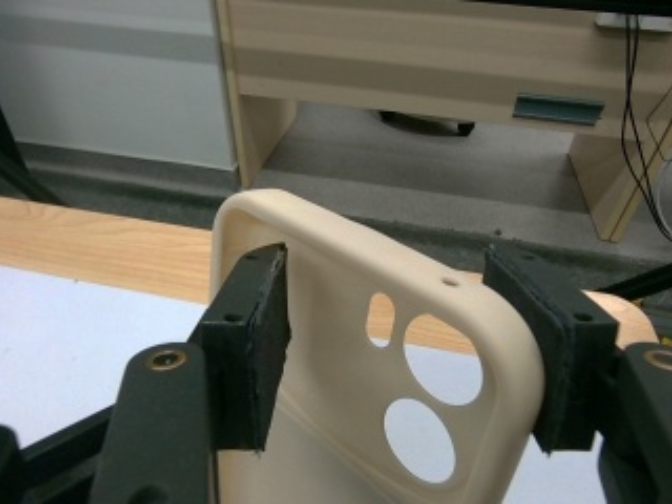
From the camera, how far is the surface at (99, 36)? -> Maybe 129.3 cm.
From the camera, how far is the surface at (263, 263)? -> Maybe 9.6 cm.
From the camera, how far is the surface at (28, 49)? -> Maybe 137.2 cm.
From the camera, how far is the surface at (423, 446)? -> Maybe 22.8 cm.
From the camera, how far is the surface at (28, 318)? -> Maybe 28.7 cm.
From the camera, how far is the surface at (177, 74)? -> Maybe 131.5 cm.
